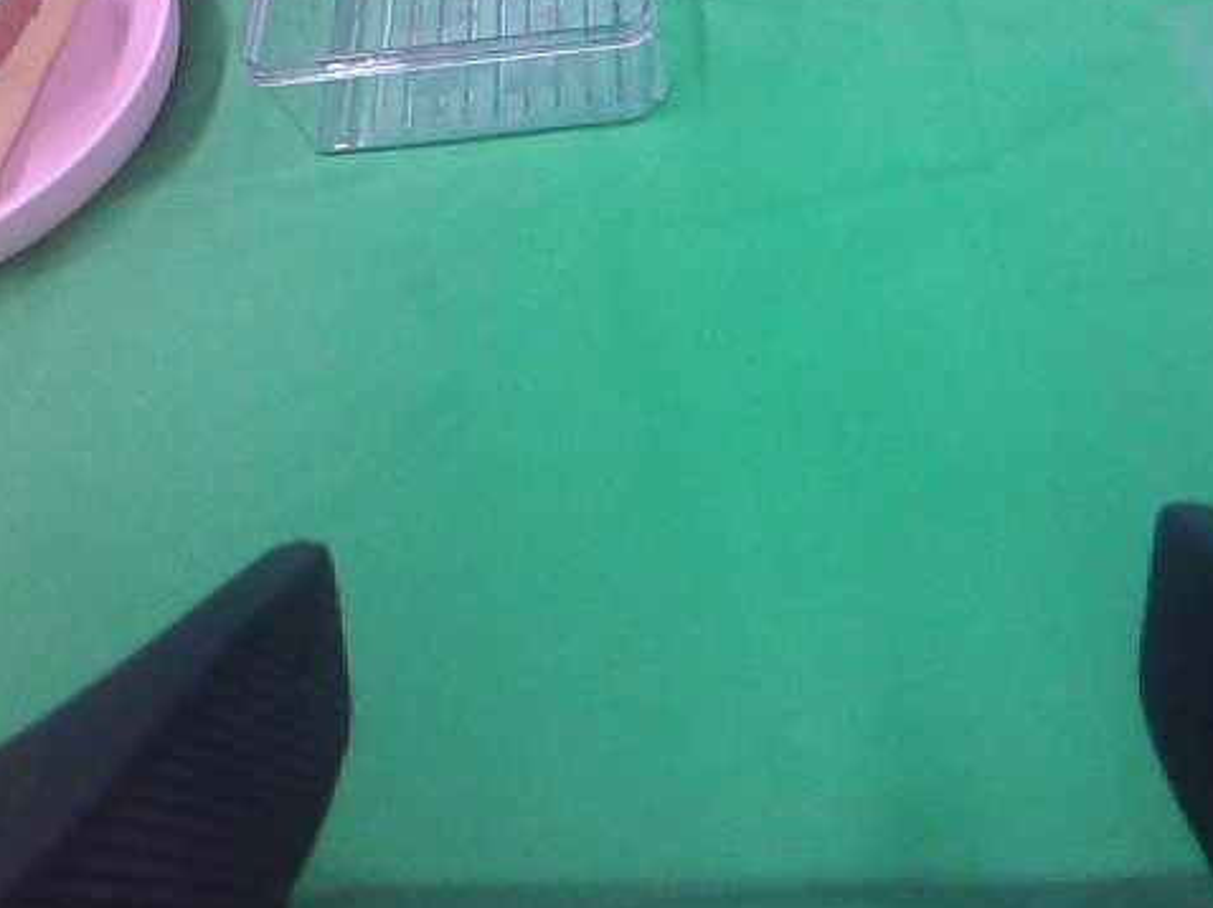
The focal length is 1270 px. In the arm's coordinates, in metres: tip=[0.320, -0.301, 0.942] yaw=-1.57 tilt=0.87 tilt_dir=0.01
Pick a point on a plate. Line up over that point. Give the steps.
Plate: pixel (102, 95)
Going straight down, the gripper lands at: (713, 840)
Offset right in the picture ≈ -0.211 m
Offset up in the picture ≈ 0.245 m
Picture right, in the arm's axes = (cos(yaw), sin(yaw)) = (cos(-1.57), sin(-1.57)) = (0.001, -1.000)
Picture up, in the arm's axes = (-sin(yaw), cos(yaw)) = (1.000, 0.001)
Move = offset right × picture right + offset up × picture up = -0.211 × (0.001, -1.000) + 0.245 × (1.000, 0.001) = (0.245, 0.211) m
Target = tip + move = (0.320, -0.301) + (0.245, 0.211) = (0.565, -0.090) m
Length of the move = √(0.245² + 0.211²) = 0.323 m
Already lined up (within 0.02 m)? 0.323 ≥ 0.02, so no
